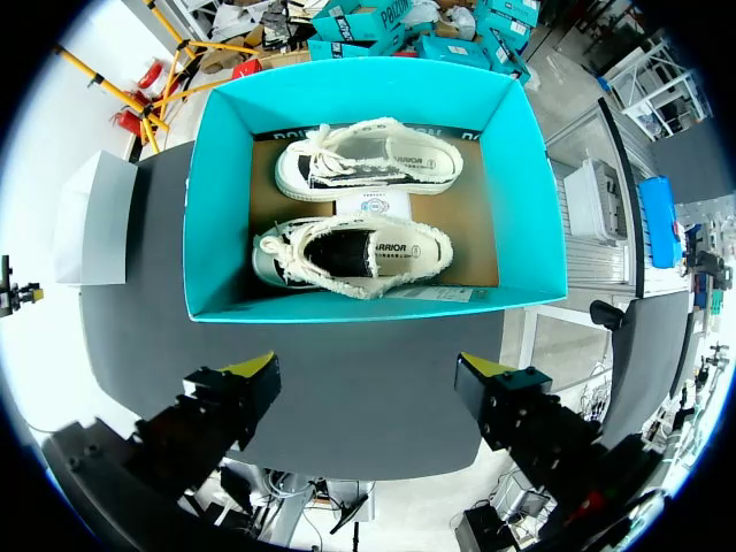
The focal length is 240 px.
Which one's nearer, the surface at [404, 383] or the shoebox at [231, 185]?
shoebox at [231, 185]
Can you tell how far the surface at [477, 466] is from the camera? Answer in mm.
1092
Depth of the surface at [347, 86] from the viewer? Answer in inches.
9.4
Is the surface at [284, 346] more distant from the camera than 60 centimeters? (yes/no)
No.
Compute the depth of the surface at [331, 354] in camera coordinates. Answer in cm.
34.9
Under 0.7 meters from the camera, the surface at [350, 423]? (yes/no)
Yes.
